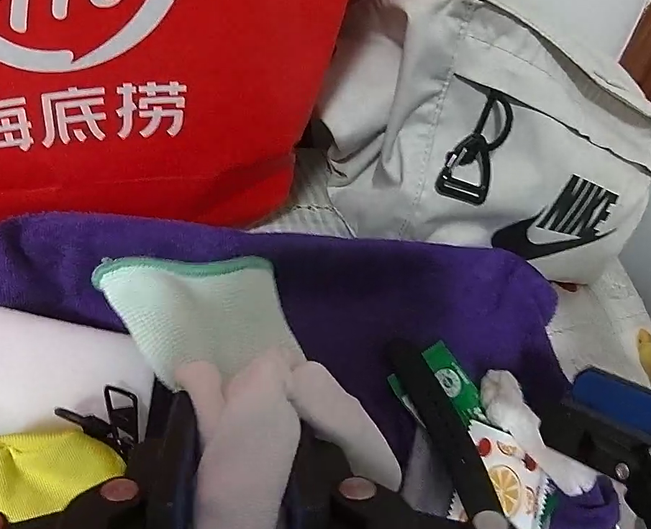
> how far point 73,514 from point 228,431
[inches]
1.5 in
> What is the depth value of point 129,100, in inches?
6.2 in
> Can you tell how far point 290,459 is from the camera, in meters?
0.088 m
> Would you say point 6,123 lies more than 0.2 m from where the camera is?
No
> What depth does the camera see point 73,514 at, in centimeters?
6.0 cm
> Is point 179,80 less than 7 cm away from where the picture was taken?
No
